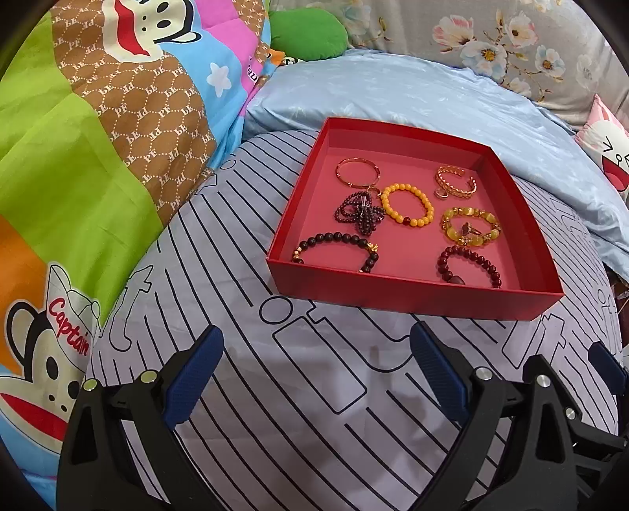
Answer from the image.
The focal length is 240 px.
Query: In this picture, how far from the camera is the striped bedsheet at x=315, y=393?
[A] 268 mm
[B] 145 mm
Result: B
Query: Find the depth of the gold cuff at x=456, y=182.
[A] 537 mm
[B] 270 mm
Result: B
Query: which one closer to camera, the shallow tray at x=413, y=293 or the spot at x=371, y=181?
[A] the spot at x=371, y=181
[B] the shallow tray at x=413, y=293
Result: B
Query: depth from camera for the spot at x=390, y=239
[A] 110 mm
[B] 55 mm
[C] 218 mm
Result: C
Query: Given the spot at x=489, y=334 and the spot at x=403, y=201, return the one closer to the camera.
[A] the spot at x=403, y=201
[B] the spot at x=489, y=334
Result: B
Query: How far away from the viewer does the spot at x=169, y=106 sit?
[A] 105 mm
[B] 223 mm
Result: B
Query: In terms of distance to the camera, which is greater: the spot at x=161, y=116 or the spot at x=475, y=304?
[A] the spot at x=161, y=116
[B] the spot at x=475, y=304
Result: A
